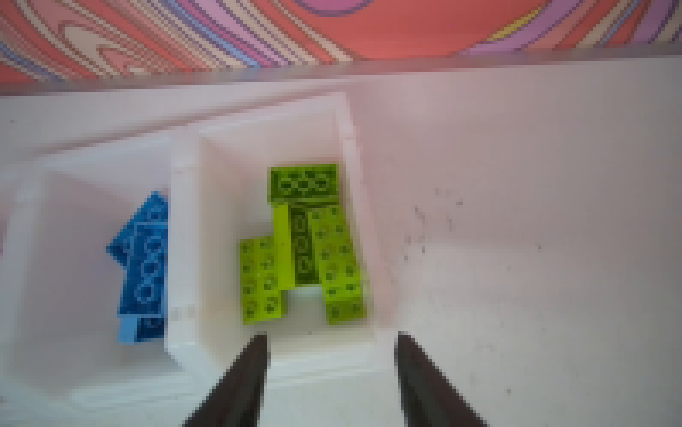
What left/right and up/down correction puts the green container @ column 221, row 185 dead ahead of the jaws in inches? left: 3.4, up: 0.6
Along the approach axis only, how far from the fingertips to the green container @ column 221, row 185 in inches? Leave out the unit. 5.0
